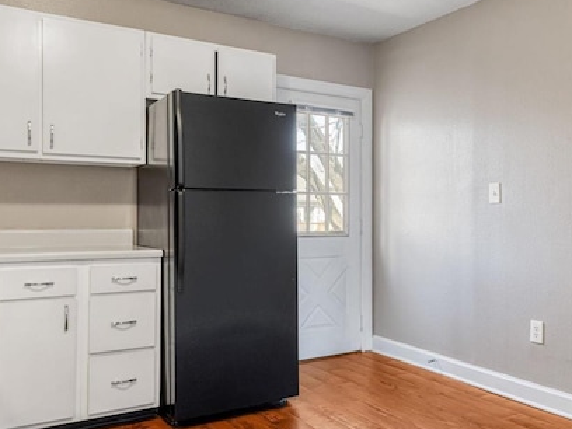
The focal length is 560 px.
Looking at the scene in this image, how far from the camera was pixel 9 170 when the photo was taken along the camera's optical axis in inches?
123

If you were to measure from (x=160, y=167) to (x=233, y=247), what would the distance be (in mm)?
573

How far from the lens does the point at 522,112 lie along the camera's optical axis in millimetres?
3085

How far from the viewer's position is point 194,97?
284 centimetres

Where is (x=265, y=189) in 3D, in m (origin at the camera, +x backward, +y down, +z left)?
(-3.05, -0.13, 0.11)

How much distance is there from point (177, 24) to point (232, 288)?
69.2 inches

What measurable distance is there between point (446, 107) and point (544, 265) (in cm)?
125

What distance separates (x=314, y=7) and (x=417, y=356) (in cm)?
246

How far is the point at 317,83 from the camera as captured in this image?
4089 millimetres

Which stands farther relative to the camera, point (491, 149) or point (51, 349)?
point (491, 149)

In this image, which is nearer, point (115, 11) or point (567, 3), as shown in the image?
point (567, 3)

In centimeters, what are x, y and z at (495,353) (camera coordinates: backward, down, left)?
(-327, 84, -126)

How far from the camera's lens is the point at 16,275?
105 inches

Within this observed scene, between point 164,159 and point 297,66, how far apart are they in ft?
4.97

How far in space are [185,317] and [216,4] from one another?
78.9 inches

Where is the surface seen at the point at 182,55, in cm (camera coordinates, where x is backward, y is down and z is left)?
(-328, -92, 59)

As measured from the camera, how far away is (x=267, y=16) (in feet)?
12.4

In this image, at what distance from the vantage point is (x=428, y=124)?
3.78m

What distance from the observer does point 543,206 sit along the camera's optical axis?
9.74ft

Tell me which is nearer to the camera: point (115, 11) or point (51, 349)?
point (51, 349)

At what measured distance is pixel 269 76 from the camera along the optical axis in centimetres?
356
